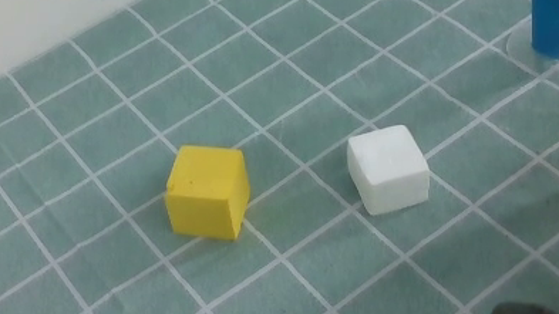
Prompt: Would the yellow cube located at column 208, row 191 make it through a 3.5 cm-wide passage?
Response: no

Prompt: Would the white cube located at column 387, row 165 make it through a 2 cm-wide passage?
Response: no

